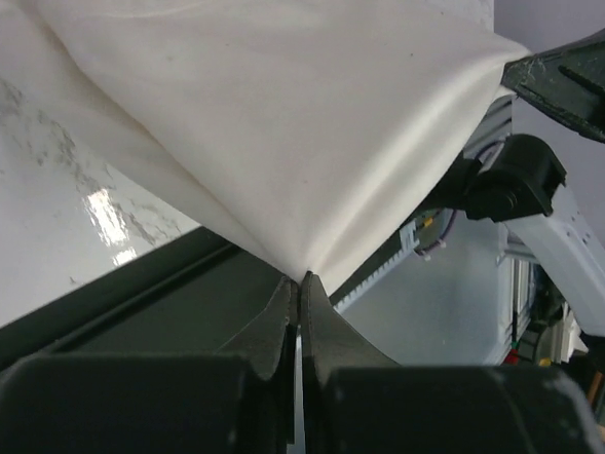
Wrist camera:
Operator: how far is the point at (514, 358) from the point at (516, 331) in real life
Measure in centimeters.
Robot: ~10.0 cm
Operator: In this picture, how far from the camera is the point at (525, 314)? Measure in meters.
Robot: Close to 0.985 m.
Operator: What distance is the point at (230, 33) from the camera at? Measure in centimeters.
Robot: I'd say 22.2 cm.
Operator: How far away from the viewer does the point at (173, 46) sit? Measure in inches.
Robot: About 8.0 in.
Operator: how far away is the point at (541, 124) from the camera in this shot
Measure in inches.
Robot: Its depth is about 26.8 in.
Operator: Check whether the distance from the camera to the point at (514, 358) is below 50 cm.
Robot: No
